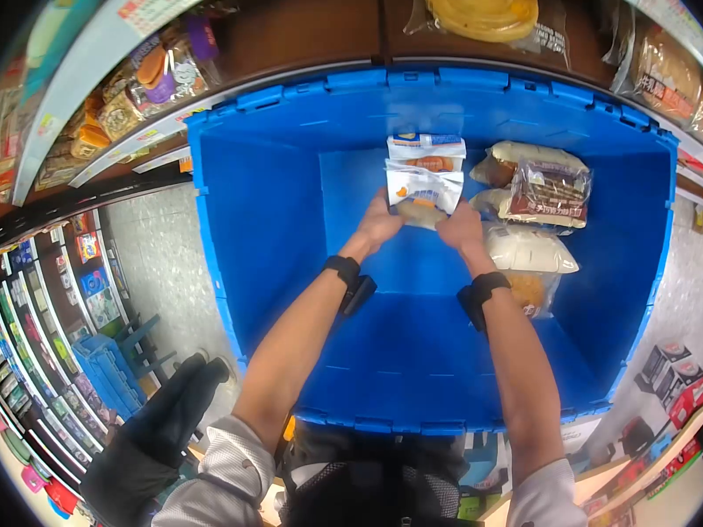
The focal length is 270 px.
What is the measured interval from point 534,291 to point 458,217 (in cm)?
22.5

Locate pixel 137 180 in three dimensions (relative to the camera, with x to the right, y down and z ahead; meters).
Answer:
(-0.900, -0.345, 0.821)

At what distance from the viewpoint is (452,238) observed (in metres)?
0.374

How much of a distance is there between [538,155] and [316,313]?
0.414m

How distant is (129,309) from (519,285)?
258.0 cm

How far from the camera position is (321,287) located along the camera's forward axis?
0.332 m

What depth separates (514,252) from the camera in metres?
0.394

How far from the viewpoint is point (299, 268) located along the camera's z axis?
52.4cm

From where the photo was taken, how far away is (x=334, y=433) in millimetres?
427

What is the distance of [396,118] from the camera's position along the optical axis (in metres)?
0.370

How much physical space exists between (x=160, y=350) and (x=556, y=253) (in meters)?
2.625

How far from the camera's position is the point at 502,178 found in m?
0.395

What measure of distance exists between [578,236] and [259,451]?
0.561 meters

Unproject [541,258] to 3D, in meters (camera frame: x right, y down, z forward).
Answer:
(0.326, -0.010, 0.380)

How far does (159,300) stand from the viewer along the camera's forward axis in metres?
1.593

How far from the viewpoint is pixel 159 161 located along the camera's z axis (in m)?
0.663

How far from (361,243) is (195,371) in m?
1.864

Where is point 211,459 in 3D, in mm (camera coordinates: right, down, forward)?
(-133, 180, 176)
